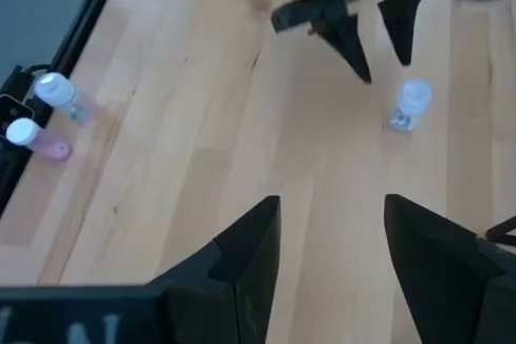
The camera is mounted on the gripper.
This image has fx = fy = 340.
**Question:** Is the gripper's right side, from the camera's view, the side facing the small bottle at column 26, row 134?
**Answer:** no

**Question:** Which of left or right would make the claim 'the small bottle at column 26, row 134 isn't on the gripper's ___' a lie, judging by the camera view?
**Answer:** left

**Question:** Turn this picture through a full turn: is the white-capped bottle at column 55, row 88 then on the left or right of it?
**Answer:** left

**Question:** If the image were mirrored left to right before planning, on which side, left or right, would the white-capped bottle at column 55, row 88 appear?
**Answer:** right

